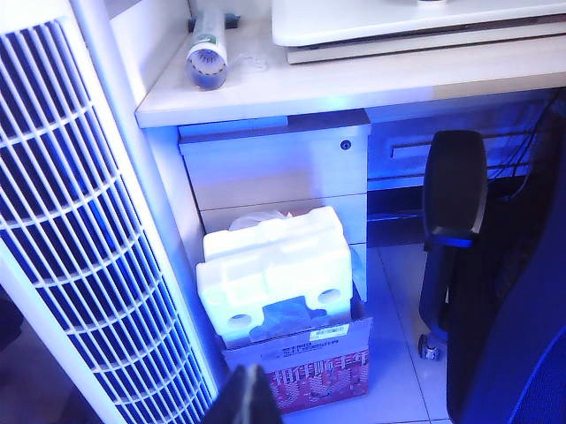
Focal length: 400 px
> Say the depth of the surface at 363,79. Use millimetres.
618
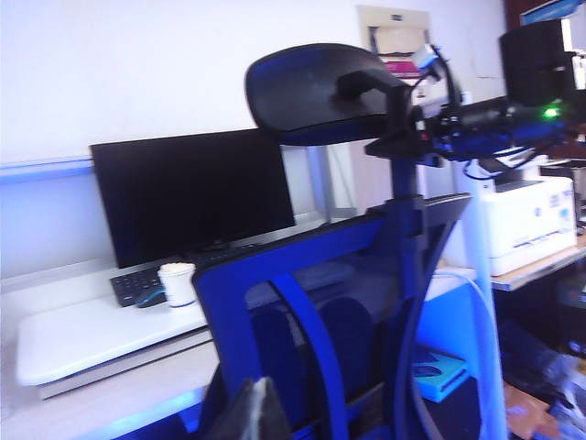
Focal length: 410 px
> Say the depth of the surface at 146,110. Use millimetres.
1192
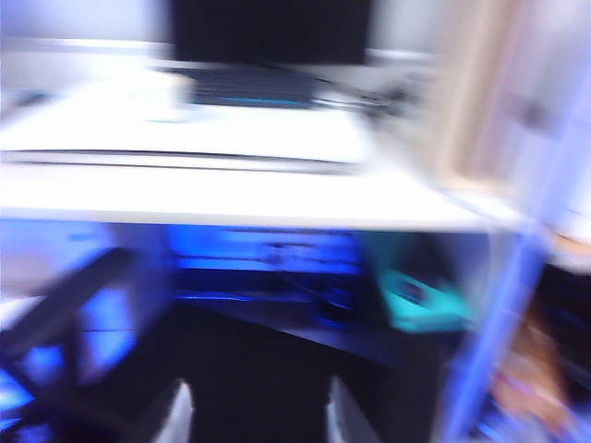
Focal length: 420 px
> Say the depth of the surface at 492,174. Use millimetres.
756
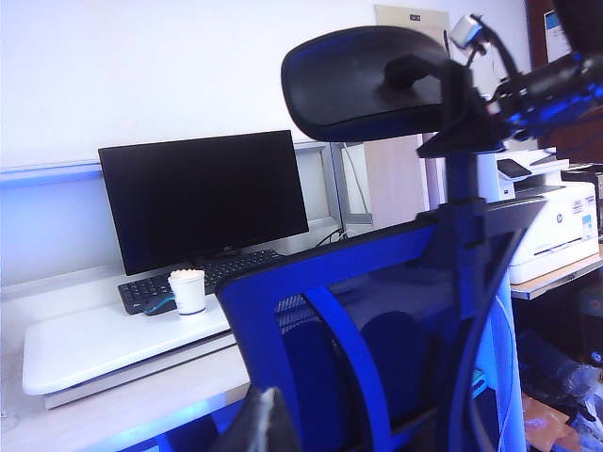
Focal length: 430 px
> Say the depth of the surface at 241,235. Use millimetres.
1236
